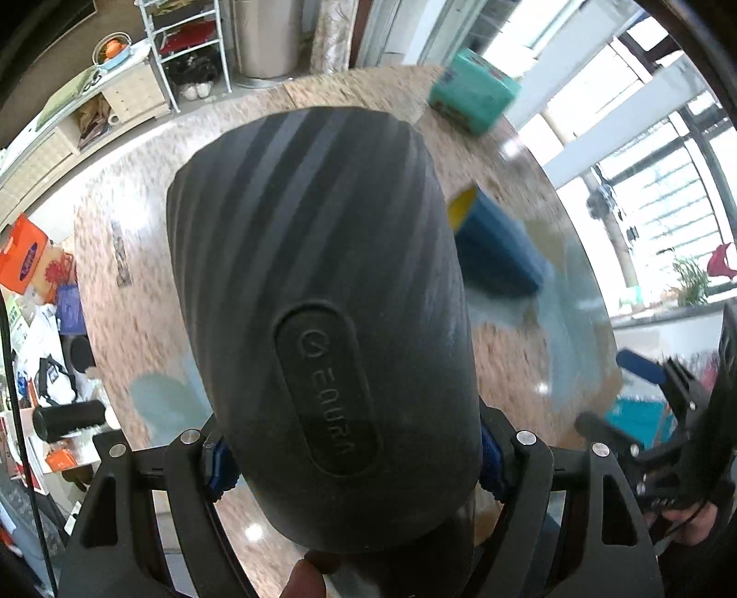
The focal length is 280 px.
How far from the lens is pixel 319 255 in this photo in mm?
44

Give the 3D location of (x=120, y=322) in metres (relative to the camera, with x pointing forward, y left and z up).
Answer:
(0.207, 0.244, -0.016)

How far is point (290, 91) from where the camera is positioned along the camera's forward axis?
27.9 centimetres

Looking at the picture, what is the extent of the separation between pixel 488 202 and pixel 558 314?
20.0 centimetres

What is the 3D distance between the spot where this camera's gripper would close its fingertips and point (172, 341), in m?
0.20

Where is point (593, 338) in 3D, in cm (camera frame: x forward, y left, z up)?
(32.0, -34.8, -4.9)

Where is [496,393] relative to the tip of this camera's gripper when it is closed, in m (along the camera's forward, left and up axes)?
(0.142, -0.145, -0.060)

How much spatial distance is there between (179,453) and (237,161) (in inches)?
3.08

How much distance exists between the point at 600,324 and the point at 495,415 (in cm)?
40.8

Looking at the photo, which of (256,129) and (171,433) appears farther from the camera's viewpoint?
(171,433)

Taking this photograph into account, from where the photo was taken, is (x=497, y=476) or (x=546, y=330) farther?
(x=546, y=330)

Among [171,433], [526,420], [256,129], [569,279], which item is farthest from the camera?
[569,279]

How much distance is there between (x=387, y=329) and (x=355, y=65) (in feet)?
5.80

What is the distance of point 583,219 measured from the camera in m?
1.42

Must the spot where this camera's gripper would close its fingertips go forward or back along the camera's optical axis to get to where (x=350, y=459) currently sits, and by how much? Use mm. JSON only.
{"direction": "back", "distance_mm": 81}

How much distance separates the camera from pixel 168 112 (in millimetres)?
949

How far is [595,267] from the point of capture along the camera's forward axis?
4.536 ft

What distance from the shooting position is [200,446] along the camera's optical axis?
2.72 inches

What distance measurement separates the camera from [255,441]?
5.0 cm

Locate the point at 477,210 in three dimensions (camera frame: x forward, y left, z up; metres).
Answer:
(0.211, -0.094, 0.079)

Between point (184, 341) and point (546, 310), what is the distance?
404 millimetres

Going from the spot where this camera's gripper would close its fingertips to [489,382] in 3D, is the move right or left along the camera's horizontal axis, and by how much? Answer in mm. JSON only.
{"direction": "right", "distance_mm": 134}

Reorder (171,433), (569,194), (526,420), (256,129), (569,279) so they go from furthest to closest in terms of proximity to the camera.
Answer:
(569,194) → (569,279) → (526,420) → (171,433) → (256,129)

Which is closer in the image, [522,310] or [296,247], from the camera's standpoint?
[296,247]

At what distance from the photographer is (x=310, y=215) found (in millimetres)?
43

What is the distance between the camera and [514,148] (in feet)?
1.11
